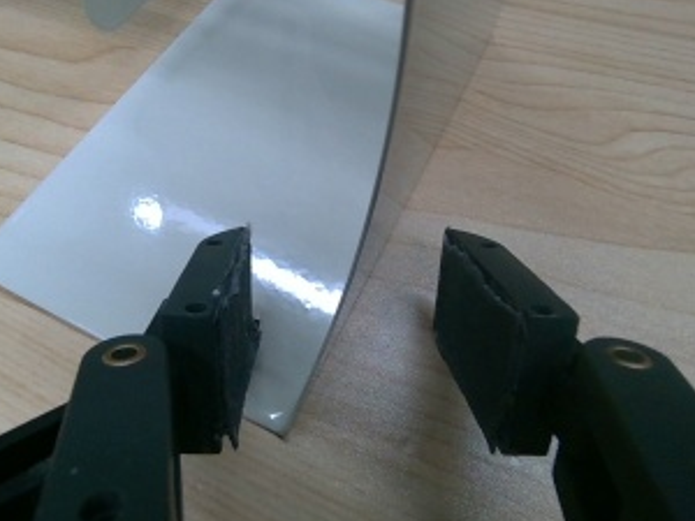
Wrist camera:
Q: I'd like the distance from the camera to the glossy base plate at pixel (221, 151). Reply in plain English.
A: Estimated at 0.134 metres.
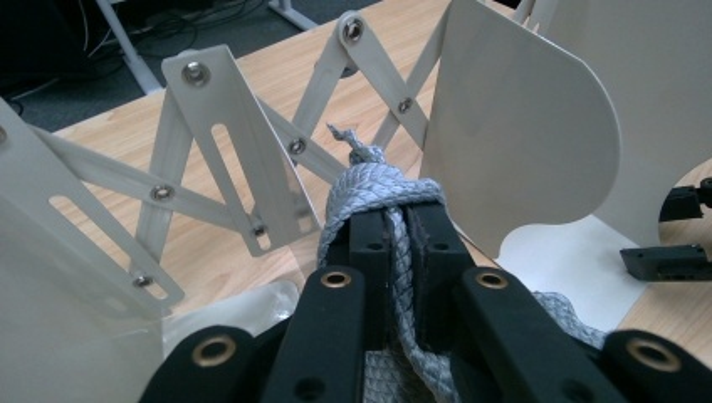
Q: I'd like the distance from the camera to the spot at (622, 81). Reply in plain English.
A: Estimated at 0.263 metres.
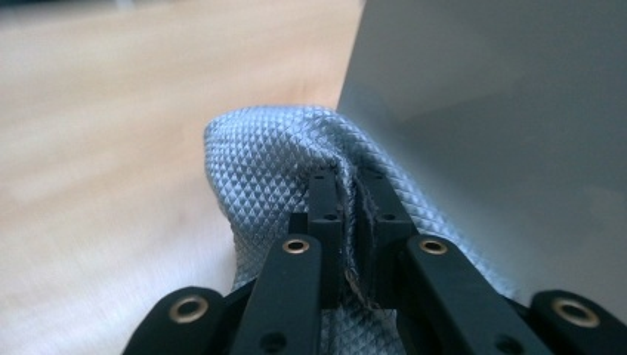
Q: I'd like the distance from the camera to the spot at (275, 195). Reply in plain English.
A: Estimated at 0.100 metres.
